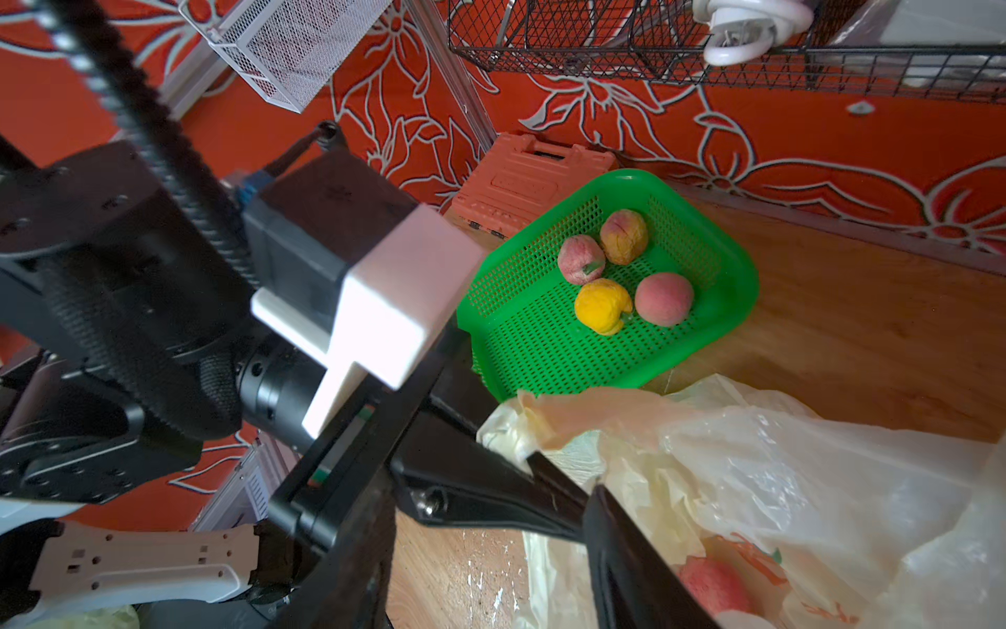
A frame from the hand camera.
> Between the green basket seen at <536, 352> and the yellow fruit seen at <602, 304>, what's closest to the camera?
yellow fruit
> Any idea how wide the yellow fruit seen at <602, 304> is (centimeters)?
6.1
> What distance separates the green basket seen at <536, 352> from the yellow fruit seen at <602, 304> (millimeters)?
132
